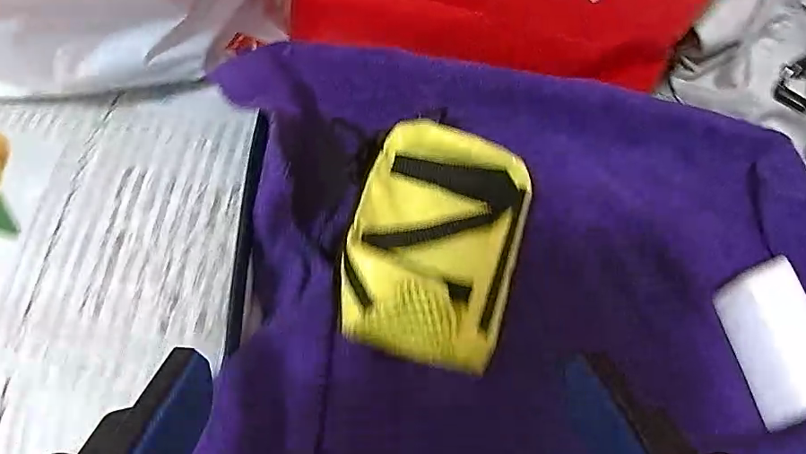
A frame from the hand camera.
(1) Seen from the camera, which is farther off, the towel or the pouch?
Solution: The towel.
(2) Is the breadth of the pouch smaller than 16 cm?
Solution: Yes.
